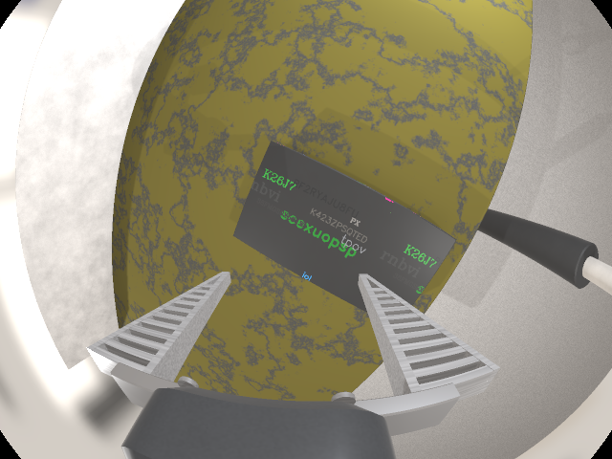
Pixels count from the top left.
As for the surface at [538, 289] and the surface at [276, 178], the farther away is the surface at [538, 289].
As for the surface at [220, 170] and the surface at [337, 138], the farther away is the surface at [220, 170].
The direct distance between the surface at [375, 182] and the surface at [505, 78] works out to twenty-eight centimetres.
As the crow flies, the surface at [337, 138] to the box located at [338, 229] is twelve centimetres.
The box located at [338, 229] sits twenty-six centimetres from the camera.
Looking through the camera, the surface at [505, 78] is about nineteen centimetres away.
